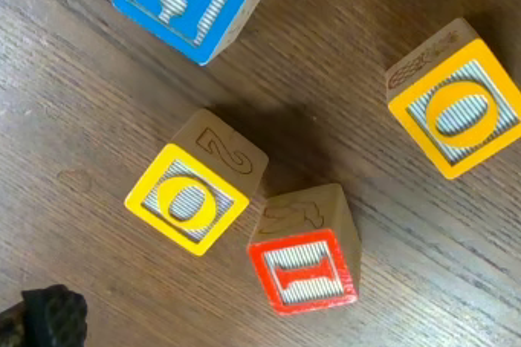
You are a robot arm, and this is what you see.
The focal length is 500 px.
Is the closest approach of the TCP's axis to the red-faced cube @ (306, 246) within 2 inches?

yes

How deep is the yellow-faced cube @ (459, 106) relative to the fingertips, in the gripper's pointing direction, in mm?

52 millimeters

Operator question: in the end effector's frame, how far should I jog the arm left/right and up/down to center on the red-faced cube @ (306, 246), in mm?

left: 6 millimeters, down: 28 millimeters

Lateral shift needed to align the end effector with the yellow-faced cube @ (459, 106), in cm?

right: 3.5 centimeters

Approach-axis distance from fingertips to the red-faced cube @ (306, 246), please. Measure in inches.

2.1 inches

